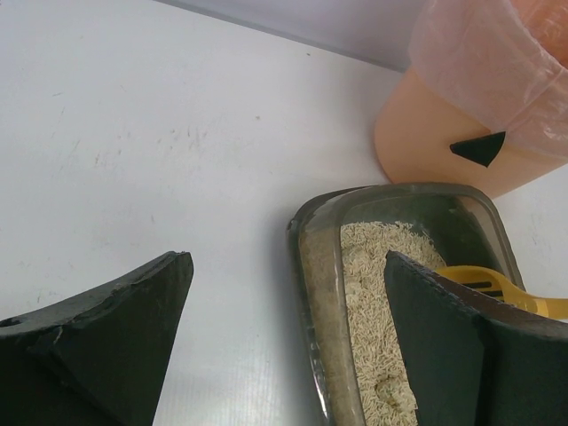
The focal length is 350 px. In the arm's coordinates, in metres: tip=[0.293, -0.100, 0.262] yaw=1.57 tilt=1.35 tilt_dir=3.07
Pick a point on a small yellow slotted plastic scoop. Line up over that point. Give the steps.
Small yellow slotted plastic scoop: pixel (484, 280)
Spot straight below the gripper: (213, 332)
Offset right in the image: about 0.279 m
Offset up in the image: about 0.058 m
Image right, in the arm's axes = (cos(yaw), sin(yaw)) = (cos(1.57), sin(1.57)) = (0.001, 1.000)
Image up, in the arm's axes = (-sin(yaw), cos(yaw)) = (-1.000, 0.001)
Move = offset right * image right + offset up * image up = 0.279 * (0.001, 1.000) + 0.058 * (-1.000, 0.001) = (-0.058, 0.279) m
New position = tip + move = (0.293, -0.100) + (-0.058, 0.279) = (0.235, 0.179) m
Length of the move = sqrt((-0.058)^2 + 0.279^2) = 0.285 m
Lined up to begin with (within 0.02 m)? 0.285 >= 0.02, so no
